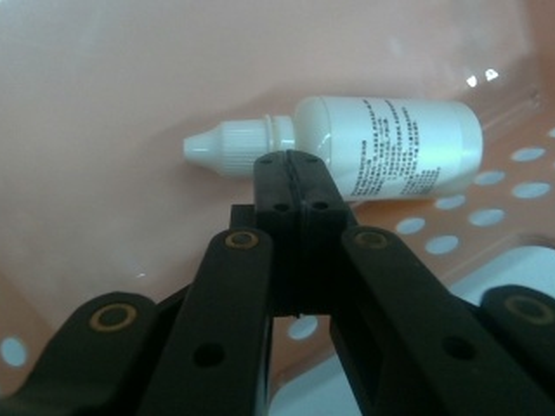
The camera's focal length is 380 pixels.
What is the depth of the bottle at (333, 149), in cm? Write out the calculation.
True span: about 8.4 cm
Endpoints: (184, 149), (481, 149)
Apparent span = 481 - 184 = 297 px
Distance = focal length * true span / apparent span = 380 * 8.4 / 297 = 10.7 cm
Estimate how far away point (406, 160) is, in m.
0.103
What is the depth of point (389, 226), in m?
0.123
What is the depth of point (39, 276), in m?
0.123
